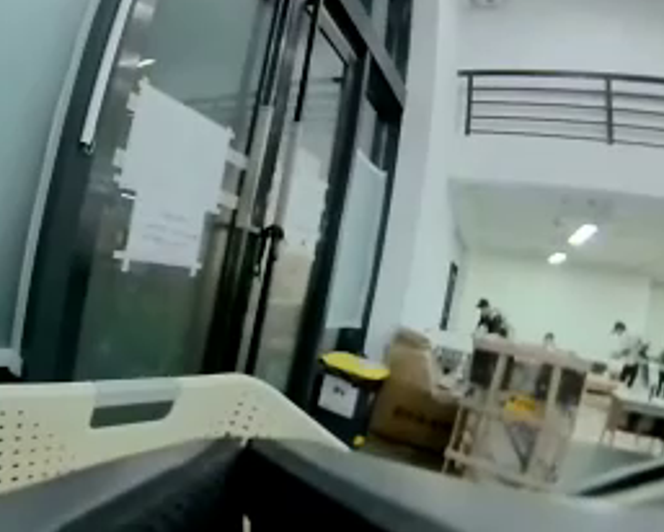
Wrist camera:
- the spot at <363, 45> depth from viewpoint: 2.378 m
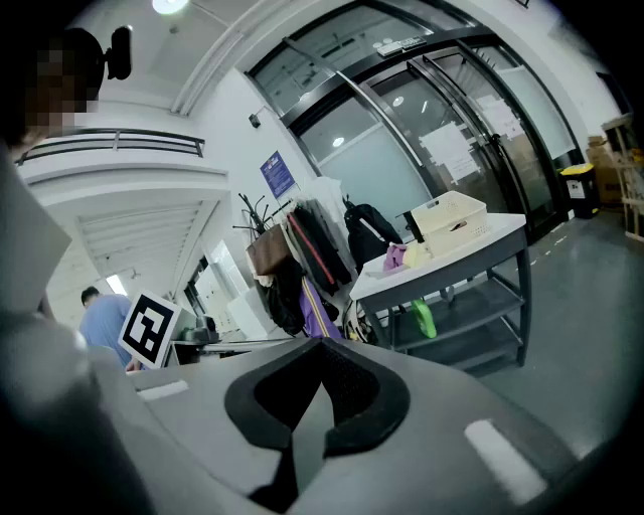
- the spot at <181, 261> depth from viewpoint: 2.907 m
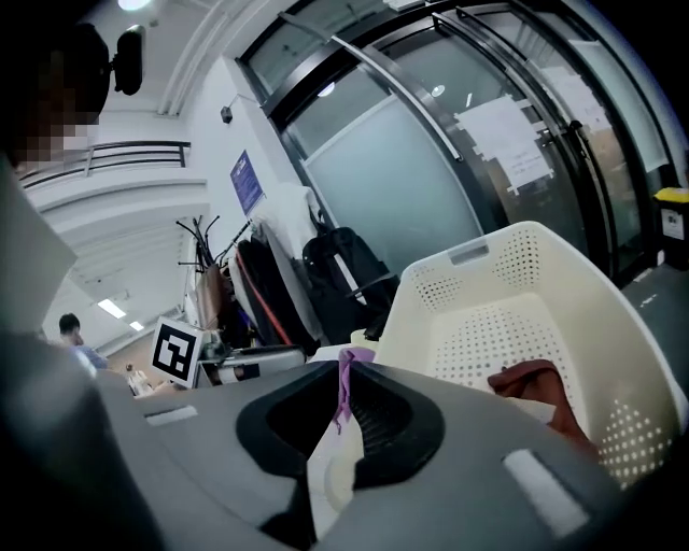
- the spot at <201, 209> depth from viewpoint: 1.447 m
